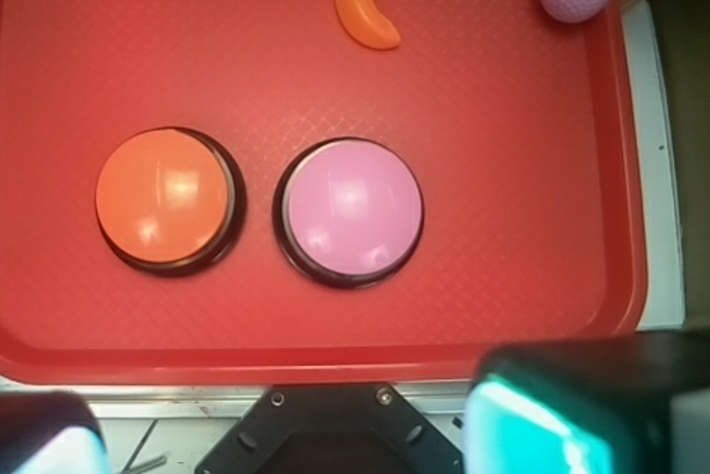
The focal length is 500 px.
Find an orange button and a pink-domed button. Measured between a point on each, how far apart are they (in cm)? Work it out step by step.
Orange button: at (165, 195), depth ≈ 26.2 cm
Pink-domed button: at (354, 210), depth ≈ 25.8 cm
Difference across the image ≈ 10.0 cm
Depth difference = 26.2 − 25.8 = 0.4 cm
Distance = √(difference across the image² + depth difference²) = √(10.0² + 0.4²) = 10.0 cm
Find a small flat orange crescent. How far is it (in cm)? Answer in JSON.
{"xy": [366, 5], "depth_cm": 29.6}
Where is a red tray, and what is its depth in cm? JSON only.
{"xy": [511, 177], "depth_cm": 29.5}
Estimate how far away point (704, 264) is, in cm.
28.3
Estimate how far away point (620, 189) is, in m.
0.283
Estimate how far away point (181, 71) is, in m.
0.303
